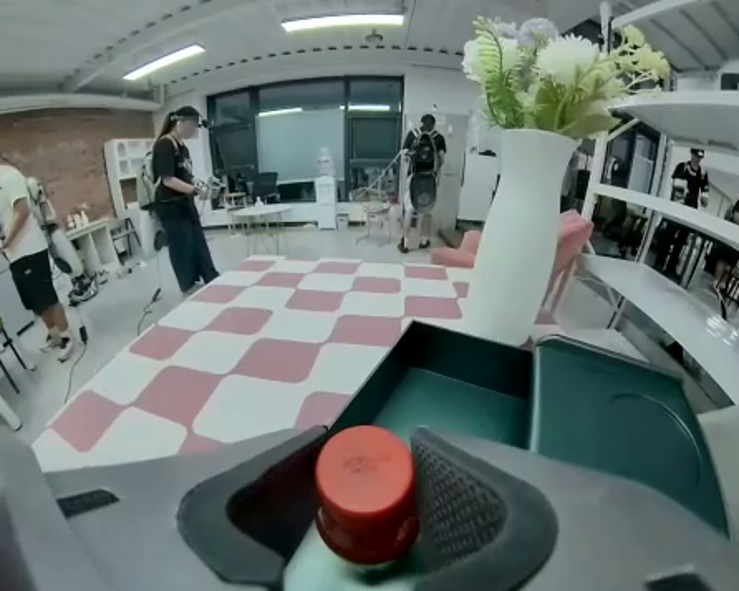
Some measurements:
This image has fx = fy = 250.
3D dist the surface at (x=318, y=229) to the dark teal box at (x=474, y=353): 4.379 metres
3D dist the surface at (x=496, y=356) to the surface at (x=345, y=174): 4.741 metres
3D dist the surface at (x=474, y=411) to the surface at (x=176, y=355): 0.338 metres
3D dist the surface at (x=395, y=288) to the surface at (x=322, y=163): 4.220 metres
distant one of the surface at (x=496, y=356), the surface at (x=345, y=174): the surface at (x=345, y=174)
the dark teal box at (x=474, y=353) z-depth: 0.217 metres
